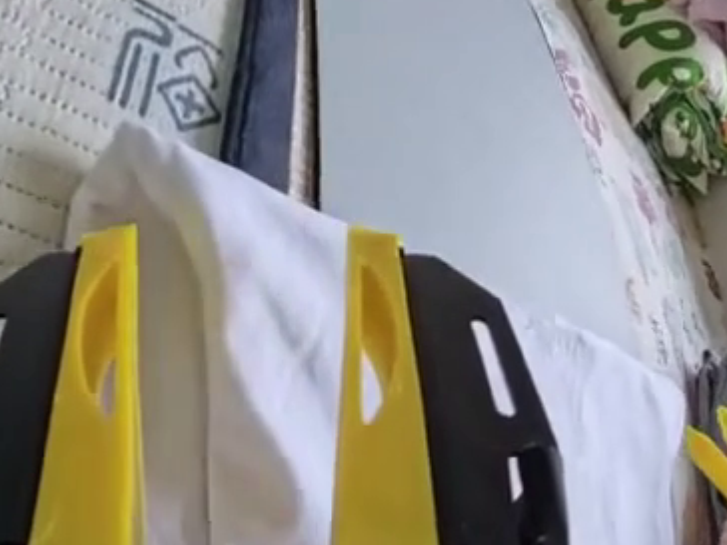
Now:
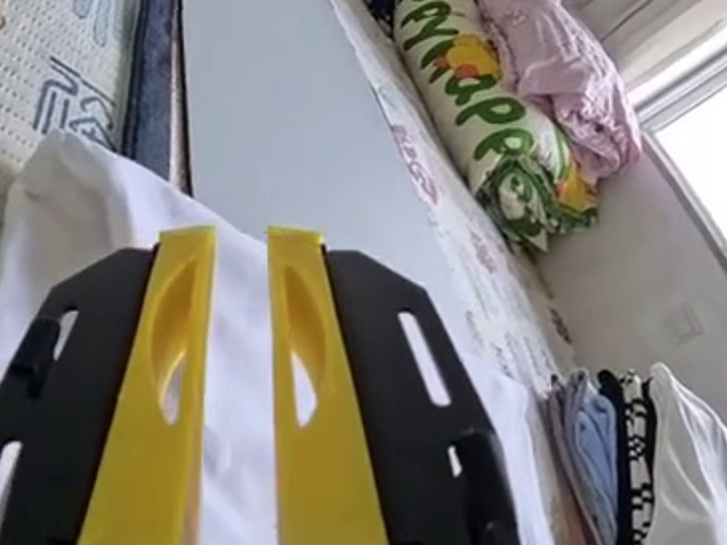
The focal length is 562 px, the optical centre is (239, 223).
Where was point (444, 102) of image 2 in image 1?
[606, 22]
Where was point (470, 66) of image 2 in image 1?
out of view
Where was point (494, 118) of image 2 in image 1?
[661, 43]
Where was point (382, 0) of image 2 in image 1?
out of view
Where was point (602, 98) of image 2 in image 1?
out of view
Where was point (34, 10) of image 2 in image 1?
out of view
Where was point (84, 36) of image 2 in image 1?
out of view
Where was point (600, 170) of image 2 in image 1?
out of view
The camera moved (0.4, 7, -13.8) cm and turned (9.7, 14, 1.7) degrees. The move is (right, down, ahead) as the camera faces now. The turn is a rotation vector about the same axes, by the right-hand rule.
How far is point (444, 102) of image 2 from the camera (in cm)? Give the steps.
Match in image 1: (606, 22)
Lens distortion: too large to triangulate
Estimated depth: about 259.5 cm
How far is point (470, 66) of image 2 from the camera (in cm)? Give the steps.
Match in image 1: out of view, so can't triangulate
Estimated depth: about 258.6 cm
